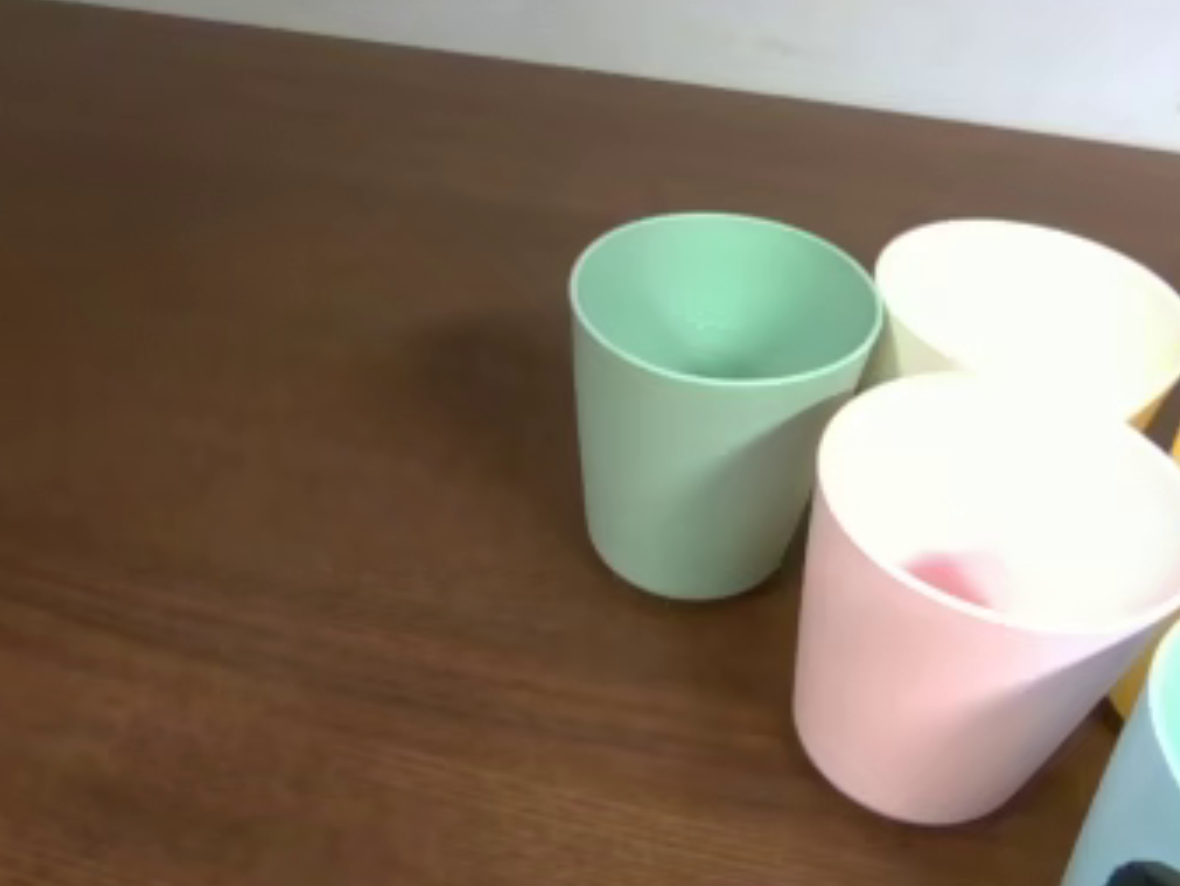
- width of the soft pink plastic cup seen at <1013, 523>? A rough figure will do.
- My estimate is 10cm.
- Which is the closer of the two, the soft pink plastic cup seen at <1013, 523> or the green cup seen at <723, 302>?
- That would be the soft pink plastic cup.
